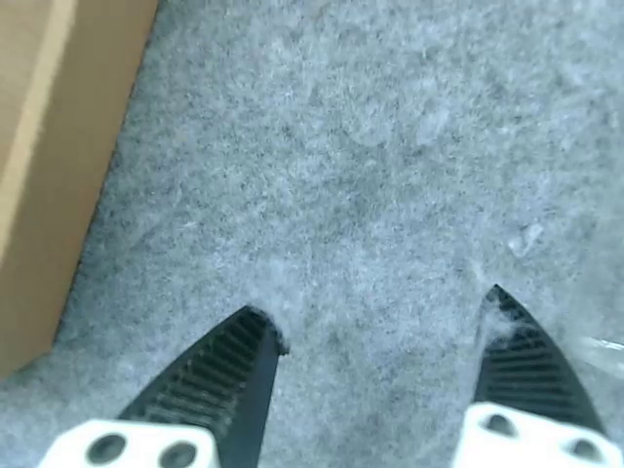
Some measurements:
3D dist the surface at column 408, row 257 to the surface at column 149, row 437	9.2 cm
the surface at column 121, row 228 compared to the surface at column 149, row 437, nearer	the surface at column 149, row 437
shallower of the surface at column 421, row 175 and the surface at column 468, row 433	the surface at column 468, row 433
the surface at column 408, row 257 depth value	14.0 cm
